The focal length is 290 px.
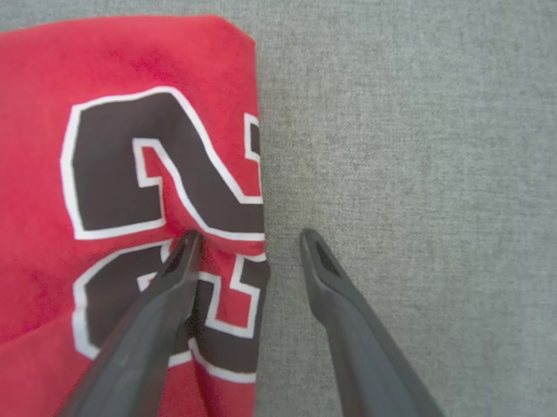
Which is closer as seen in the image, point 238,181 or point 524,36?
point 238,181

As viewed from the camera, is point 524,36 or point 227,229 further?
point 524,36

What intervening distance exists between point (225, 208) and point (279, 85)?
0.165 feet

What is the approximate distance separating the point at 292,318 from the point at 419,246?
49 millimetres

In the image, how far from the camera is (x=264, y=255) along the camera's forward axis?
0.292 ft

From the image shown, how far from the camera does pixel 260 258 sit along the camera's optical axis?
0.288 feet

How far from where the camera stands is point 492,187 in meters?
0.099

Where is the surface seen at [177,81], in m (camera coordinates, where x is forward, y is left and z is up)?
(0.085, 0.031, 0.039)

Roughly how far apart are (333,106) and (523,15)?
0.083 m

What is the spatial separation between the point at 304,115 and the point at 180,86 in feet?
0.139

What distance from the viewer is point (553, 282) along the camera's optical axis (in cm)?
9.7

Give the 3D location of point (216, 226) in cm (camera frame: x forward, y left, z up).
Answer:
(8.3, 1.8, -0.5)

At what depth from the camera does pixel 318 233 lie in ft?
0.313

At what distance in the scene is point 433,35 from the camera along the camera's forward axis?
0.343ft

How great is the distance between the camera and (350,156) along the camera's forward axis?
9.9 cm

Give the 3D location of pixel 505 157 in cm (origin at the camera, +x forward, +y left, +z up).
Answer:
(10.0, -7.7, 1.8)

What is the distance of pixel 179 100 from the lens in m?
0.085

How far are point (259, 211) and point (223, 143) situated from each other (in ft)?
0.075

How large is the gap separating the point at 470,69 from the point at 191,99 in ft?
0.322

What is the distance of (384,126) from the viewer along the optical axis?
0.328 ft
